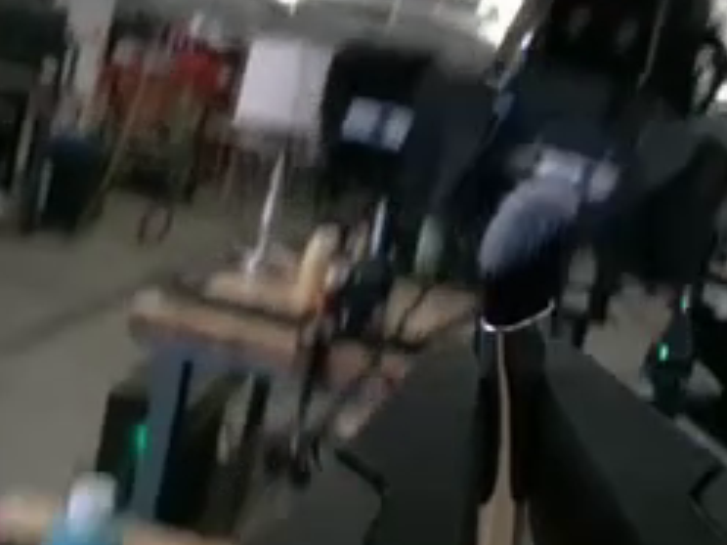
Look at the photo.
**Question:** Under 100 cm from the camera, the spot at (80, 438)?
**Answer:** Nope.

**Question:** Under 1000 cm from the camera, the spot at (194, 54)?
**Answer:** Yep.

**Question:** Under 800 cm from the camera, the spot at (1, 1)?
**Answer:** Yep.

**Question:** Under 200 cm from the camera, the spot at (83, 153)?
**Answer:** Nope.

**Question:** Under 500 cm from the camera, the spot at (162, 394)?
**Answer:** Yep.

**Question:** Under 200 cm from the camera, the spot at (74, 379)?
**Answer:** Nope.

